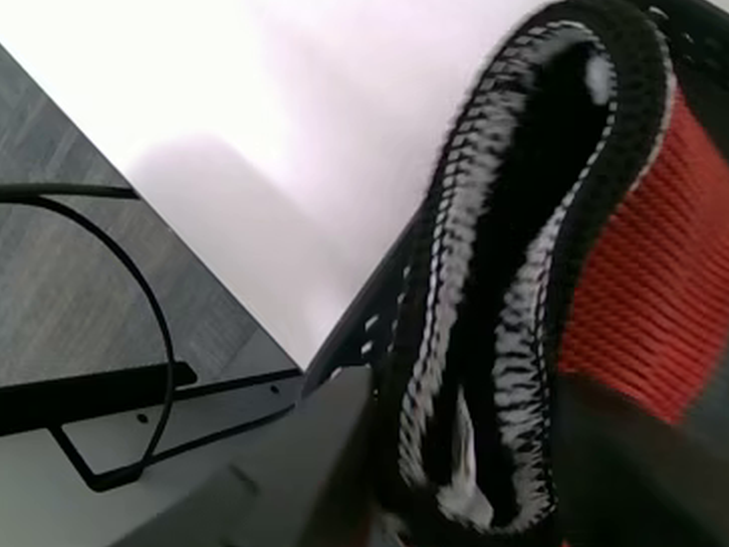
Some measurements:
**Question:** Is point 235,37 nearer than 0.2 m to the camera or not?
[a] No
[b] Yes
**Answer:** a

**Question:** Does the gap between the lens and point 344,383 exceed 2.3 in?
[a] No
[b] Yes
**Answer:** b

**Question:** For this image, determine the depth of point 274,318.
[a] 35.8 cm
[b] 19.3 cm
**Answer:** a

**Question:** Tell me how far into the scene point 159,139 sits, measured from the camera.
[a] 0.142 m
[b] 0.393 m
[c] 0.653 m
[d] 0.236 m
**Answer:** b

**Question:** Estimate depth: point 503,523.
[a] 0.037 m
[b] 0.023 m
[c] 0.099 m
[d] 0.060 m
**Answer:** c

